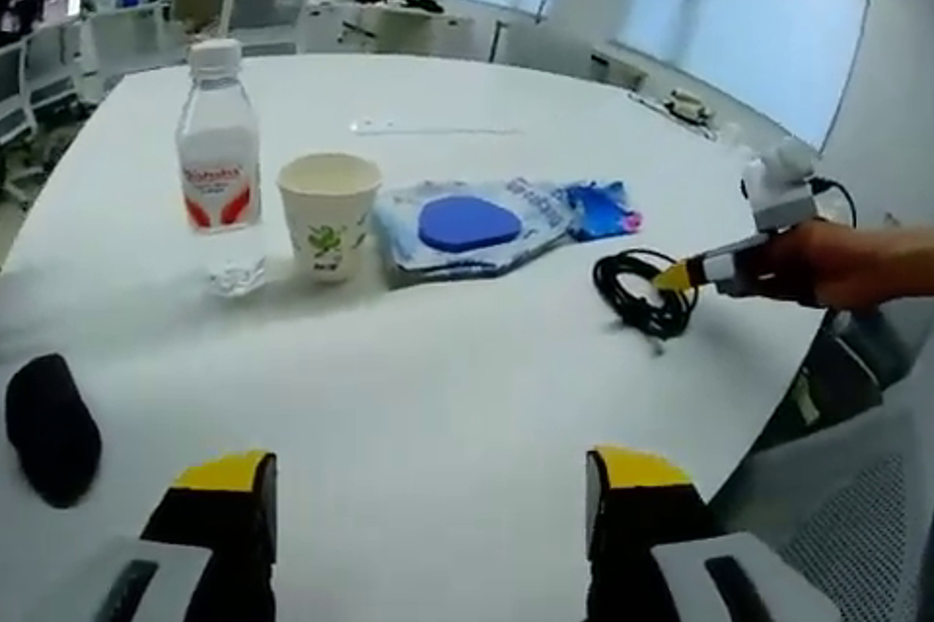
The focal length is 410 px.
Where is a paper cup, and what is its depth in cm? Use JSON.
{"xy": [327, 214], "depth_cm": 26.2}
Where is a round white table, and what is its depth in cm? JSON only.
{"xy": [440, 416], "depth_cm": 23.7}
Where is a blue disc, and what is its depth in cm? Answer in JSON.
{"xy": [469, 226], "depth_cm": 38.2}
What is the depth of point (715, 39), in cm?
180.3
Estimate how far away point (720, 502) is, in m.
0.204
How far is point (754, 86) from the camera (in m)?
1.696
